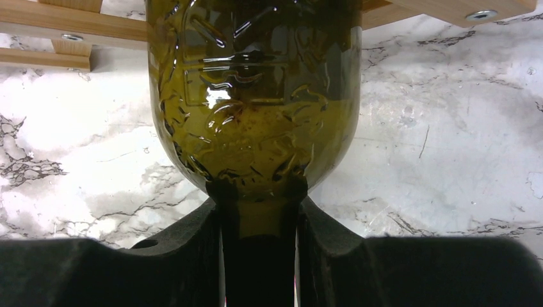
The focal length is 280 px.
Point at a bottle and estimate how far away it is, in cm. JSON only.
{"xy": [255, 59], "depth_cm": 8.3}
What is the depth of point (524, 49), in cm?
15.5
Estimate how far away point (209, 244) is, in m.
0.09
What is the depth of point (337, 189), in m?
0.19
